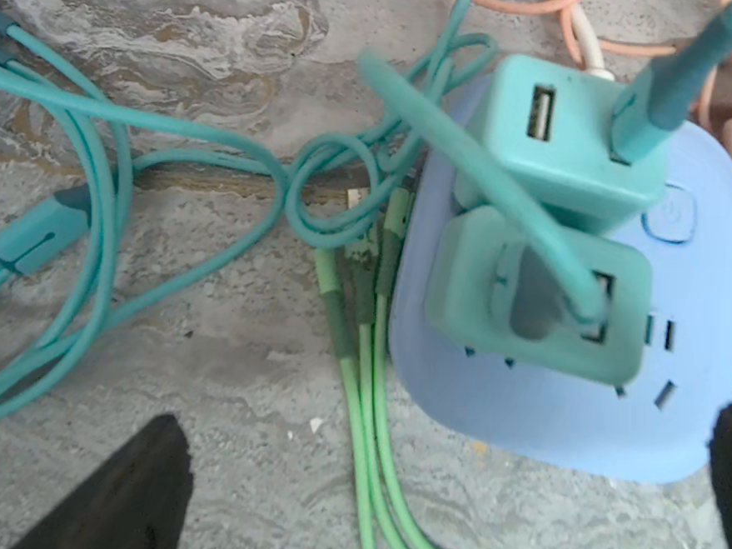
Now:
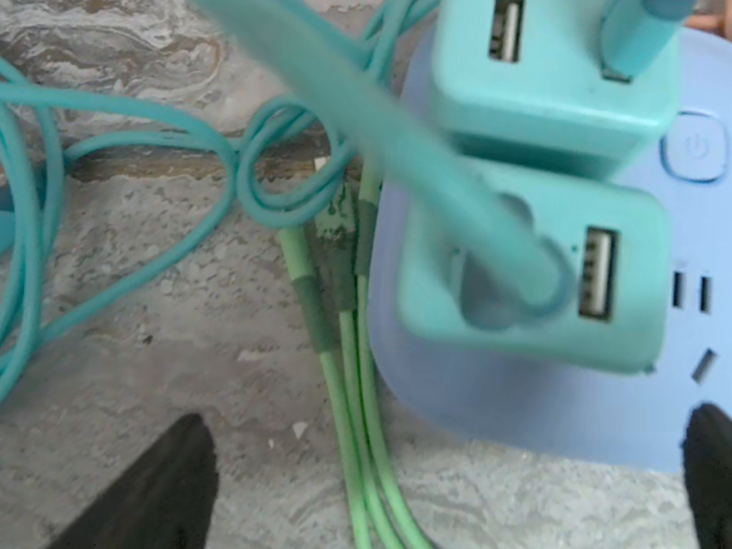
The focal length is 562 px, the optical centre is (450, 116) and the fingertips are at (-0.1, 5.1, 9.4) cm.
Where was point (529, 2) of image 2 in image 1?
[558, 95]
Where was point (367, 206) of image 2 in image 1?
[391, 235]
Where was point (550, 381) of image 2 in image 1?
[549, 391]
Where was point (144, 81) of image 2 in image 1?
[203, 106]
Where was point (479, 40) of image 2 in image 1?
[520, 121]
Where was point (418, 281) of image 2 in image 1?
[463, 297]
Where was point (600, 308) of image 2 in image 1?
[597, 334]
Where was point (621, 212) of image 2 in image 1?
[617, 262]
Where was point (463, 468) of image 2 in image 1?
[454, 470]
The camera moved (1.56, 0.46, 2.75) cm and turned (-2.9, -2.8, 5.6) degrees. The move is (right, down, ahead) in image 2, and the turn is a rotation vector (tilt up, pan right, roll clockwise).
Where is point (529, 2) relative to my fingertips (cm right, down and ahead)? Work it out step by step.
Same point in image 1: (558, 95)
Lens distortion: small
Without the rotation = (558, 95) rotated by (2.9, 2.8, -5.6) degrees = (583, 54)
Shift in x = 583 − 529 = 54 px
Pixels from centre = 583 − 450 = 133 px
Depth = (focal length × move right − pixels from centre × move ahead) / shift = (562 × 1.56 − 133 × 2.75) / 54 = (876.72 − 365.75) / 54 = 510.97 / 54 = 9.5 cm
Right of the camera = (x − centre x) × depth / focal length = (529 − 450) × 9.5 / 562 = 1.3 cm
Down from the camera = (y − centre y) × depth / focal length = (2 − 116) × 9.5 / 562 = -1.9 cm
Offset = (right, down, depth) − fingertips = (1.3, -1.9, 9.5) − (-0.1, 5.1, 9.4) = (1.4, -7.0, 0.1) cm
Between the fingers? no
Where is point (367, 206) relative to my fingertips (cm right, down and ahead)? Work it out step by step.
Same point in image 1: (391, 235)
Lens distortion: small
Without the rotation = (391, 235) rotated by (2.9, 2.8, -5.6) degrees = (429, 209)
Shift in x = 429 − 367 = 62 px
Pixels from centre = 429 − 450 = -21 px
Depth = (focal length × move right − pixels from centre × move ahead) / shift = (562 × 1.56 − (-21) × 2.75) / 62 = (876.72 − (-57.75)) / 62 = 934.47 / 62 = 15.1 cm
Right of the camera ≈ -2.2 cm
Down from the camera ≈ 2.2 cm
Offset = (right, down, depth) − fingertips = (-2.2, 2.2, 15.1) − (-0.1, 5.1, 9.4) = (-2.1, -2.9, 5.7) cm
Between the fingers? no
